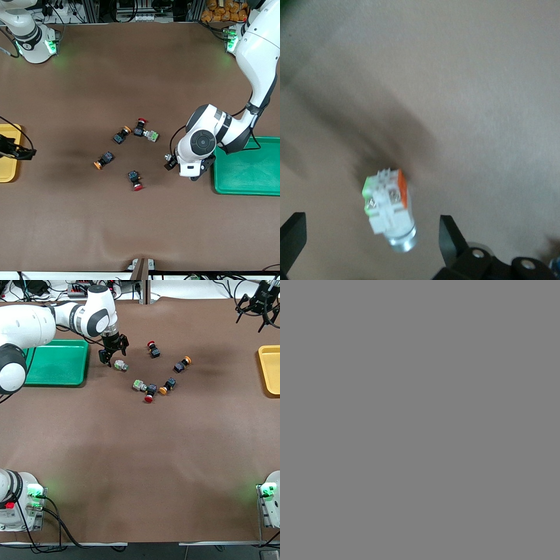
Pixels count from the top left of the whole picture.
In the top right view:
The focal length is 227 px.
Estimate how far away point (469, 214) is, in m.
0.201
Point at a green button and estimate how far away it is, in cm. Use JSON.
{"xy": [388, 209], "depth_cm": 16.3}
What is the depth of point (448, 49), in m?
0.157
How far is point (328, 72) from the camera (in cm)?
16.8
